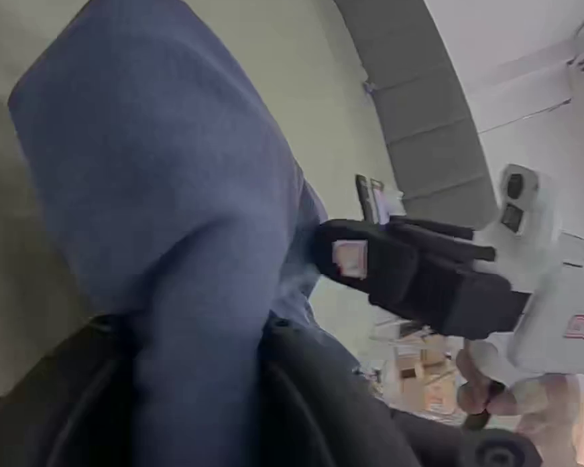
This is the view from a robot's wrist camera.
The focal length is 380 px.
**Question:** What's the distance from my viewpoint to point <519, 84>? Answer in a sentence.
**Answer:** The depth is 4.62m.

**Question:** Tell me the distance from the viewpoint to point <375, 25>. Answer in a sentence.
**Answer:** It's 1.03m away.

**Question:** Which is the closer of the two, point <15, 41> or point <489, 112>? Answer in a sentence.
**Answer:** Point <15, 41> is closer.

**Question:** Depth check: which is nearer the camera, point <469, 149> or point <529, 93>? Answer in a sentence.
**Answer:** The nearer one is point <469, 149>.

**Question:** How far is point <511, 58> from point <489, 112>? Answer in a sentence.
**Answer:** My estimate is 0.95m.

**Question:** What's the range from the camera to point <511, 58>? Answer in a sentence.
**Answer:** Its depth is about 3.97m.

**Question:** Find the real distance, not the image one, between point <15, 41> and point <519, 84>. Tell me briefly.
**Answer:** Close to 5.95m.

**Question:** Estimate the true distance between point <375, 25> and point <469, 149>. Answer in a sentence.
**Answer:** It comes to 0.46m.

